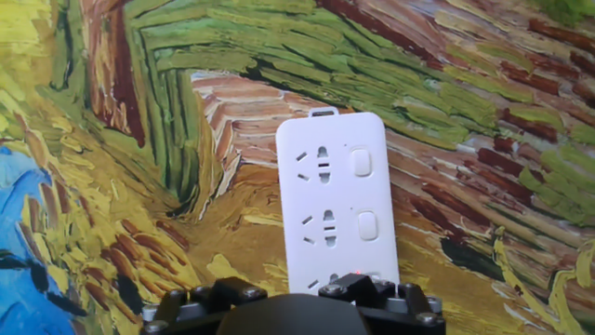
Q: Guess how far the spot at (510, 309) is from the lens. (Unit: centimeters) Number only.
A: 30.8
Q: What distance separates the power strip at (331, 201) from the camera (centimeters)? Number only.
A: 27.0
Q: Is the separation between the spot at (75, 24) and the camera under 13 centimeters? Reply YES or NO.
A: NO.
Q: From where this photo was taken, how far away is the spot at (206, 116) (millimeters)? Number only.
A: 296
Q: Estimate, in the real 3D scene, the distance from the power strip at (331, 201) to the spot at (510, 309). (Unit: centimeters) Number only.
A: 16.1
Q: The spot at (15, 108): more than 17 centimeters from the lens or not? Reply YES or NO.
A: YES.
